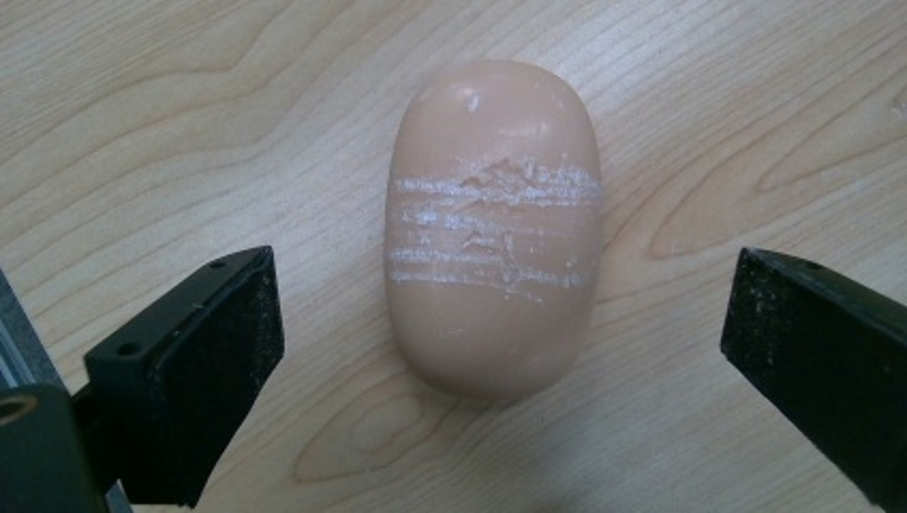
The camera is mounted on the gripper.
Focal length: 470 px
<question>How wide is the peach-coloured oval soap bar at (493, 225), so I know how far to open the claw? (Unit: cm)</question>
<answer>Around 5.6 cm</answer>
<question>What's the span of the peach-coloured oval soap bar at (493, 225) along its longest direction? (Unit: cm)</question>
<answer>Around 9.0 cm</answer>
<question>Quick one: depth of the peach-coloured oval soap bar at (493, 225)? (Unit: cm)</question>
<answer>Around 11.7 cm</answer>
